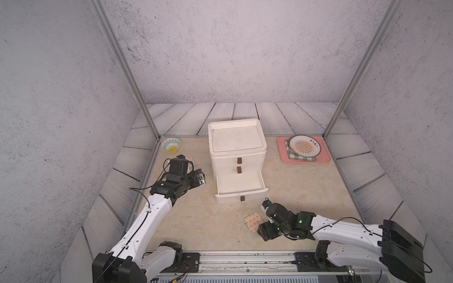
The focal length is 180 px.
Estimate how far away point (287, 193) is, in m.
0.952
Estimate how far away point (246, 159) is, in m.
0.865
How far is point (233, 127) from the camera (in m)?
0.948
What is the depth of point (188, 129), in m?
1.242
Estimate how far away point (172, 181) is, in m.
0.610
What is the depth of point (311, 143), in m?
1.171
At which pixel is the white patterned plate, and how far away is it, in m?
(303, 145), 1.160 m
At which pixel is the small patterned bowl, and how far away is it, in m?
(171, 144), 1.172 m
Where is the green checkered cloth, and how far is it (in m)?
(291, 154), 1.105 m
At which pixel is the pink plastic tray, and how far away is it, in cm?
(282, 152), 113.2 cm
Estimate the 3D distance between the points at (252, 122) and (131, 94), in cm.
68.6
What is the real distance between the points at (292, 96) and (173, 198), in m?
0.872
